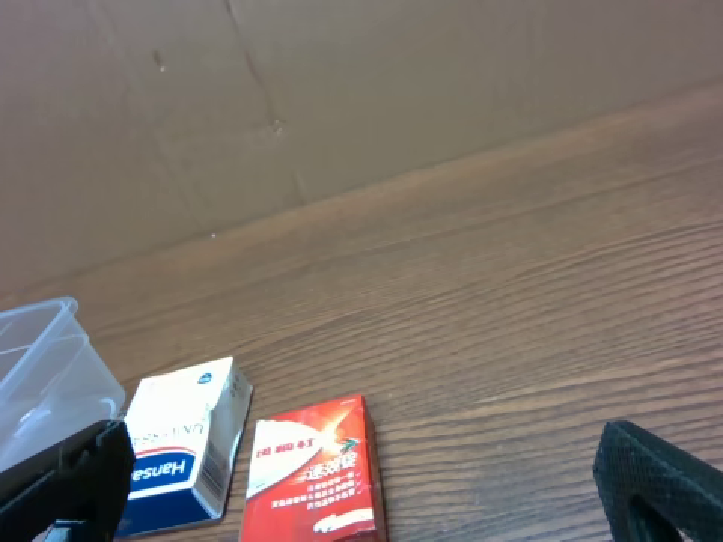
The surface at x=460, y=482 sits 27 centimetres from the camera.
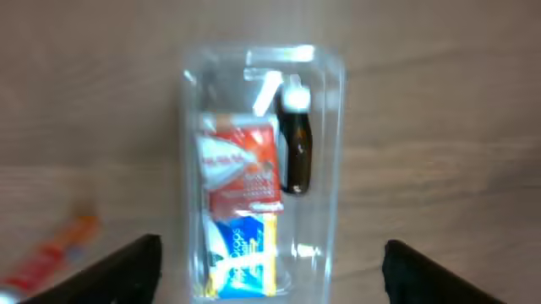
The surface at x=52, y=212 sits 31 centimetres from the camera.
